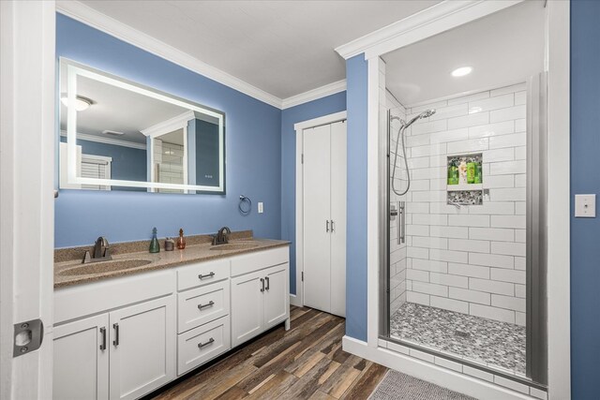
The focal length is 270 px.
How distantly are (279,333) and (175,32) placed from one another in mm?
2807

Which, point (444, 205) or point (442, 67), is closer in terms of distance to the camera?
point (442, 67)

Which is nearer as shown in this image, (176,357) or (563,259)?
(563,259)

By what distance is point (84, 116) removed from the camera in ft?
6.24

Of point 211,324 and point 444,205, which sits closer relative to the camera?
point 211,324

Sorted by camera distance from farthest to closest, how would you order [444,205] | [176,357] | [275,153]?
[275,153] → [444,205] → [176,357]

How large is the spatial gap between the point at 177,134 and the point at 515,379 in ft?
10.1

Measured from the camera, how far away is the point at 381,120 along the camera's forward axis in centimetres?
220

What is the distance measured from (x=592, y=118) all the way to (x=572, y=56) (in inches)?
14.0

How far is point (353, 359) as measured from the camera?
216 cm

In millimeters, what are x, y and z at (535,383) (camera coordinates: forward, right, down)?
(1548, 1377, 1073)

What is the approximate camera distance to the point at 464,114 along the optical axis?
2.64 metres

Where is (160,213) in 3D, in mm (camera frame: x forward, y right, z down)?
(2279, -1197, 113)

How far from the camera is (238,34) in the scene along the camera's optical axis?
84.0 inches

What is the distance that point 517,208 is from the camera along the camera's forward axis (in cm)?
248

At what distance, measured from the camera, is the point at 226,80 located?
9.15 ft

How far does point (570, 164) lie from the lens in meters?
1.44

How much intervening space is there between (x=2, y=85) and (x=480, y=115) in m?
3.22

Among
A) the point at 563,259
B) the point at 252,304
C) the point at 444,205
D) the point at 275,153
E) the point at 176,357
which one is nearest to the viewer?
the point at 563,259

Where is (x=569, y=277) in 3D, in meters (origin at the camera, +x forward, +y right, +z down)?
(1.43, 1.46, 0.42)

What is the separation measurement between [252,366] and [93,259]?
1.38 m

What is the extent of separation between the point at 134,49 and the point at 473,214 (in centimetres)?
345

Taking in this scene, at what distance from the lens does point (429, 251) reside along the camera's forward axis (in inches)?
118
